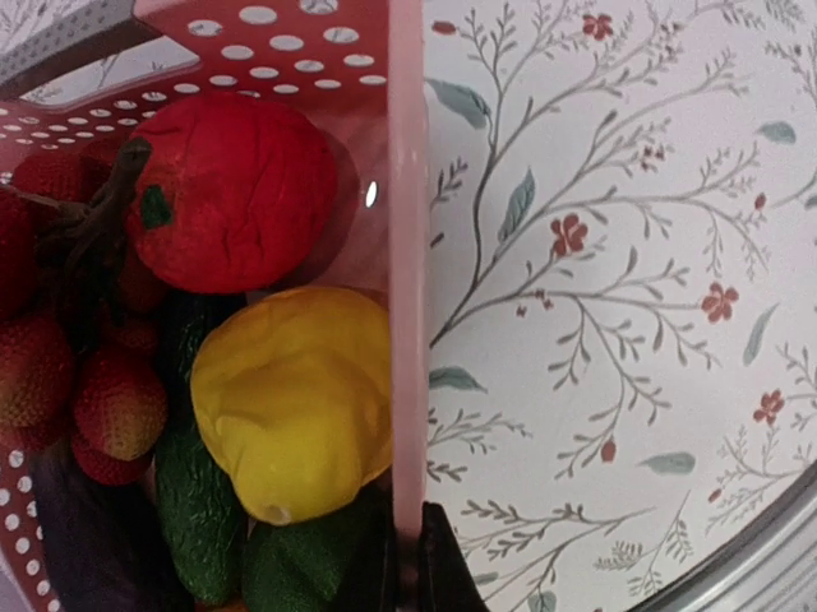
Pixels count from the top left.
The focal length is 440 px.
### A gripper sweeps horizontally across the image from the right edge to the left edge. Which does it pass first, the lemon located at (290, 381) or the red fruit located at (35, 351)?
The lemon.

### If the lemon located at (290, 381) rolls and bumps the red fruit located at (35, 351), does the red fruit located at (35, 351) get pushed left or right as the camera sees it?
Left.

